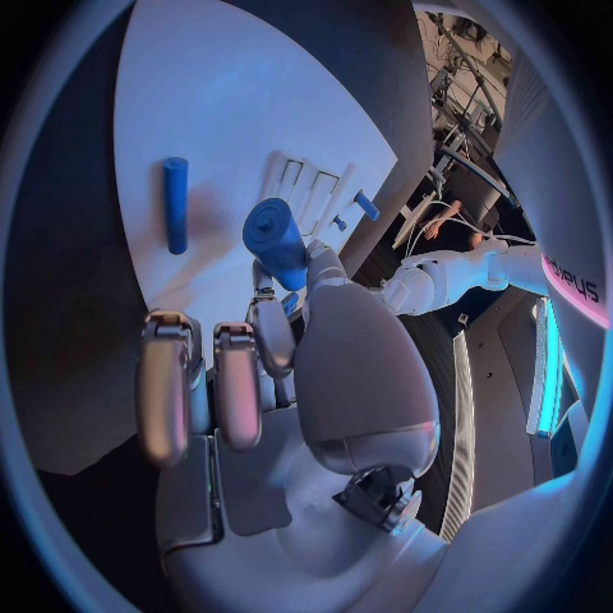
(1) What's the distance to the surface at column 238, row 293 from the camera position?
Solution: 8.7 inches
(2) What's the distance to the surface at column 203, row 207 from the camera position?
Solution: 4.2 inches
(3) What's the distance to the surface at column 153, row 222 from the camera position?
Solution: 3.3 inches
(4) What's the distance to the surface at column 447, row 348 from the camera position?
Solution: 83.4 inches
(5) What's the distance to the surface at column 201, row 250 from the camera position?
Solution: 5.1 inches
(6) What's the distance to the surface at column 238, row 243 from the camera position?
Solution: 6.2 inches
